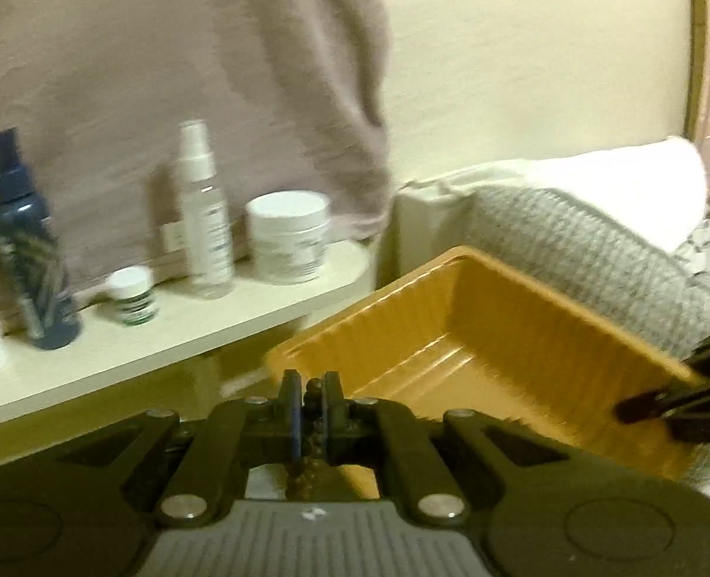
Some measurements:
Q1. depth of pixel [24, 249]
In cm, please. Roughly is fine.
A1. 21cm

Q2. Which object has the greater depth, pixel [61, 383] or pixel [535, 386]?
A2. Pixel [535, 386]

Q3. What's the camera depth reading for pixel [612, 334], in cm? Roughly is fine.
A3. 27cm

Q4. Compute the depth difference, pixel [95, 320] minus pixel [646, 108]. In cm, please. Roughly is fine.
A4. -78cm

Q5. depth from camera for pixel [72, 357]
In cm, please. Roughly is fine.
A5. 24cm

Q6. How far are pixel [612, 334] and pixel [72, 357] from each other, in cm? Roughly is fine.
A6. 37cm

